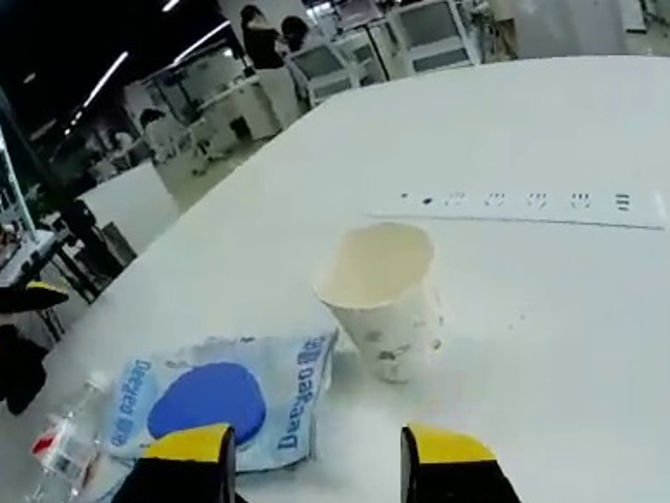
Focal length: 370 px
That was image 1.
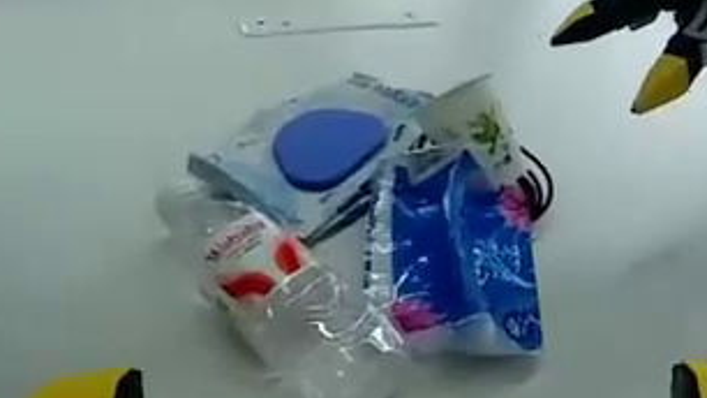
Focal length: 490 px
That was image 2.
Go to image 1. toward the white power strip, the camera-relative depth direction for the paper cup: farther
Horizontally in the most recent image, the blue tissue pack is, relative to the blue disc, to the right.
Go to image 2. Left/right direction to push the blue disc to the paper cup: right.
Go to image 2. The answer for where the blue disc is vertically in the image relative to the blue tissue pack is up.
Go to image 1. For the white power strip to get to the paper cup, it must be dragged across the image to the left.
